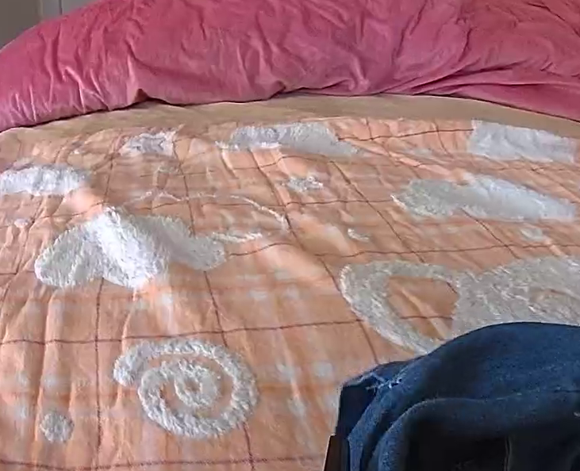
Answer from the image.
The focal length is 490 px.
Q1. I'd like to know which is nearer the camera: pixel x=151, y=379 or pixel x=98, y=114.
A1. pixel x=151, y=379

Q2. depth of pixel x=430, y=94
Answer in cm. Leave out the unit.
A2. 76.7

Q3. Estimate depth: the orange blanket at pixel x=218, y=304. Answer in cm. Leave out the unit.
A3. 28.7

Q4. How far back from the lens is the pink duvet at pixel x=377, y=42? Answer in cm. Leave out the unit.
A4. 73.7

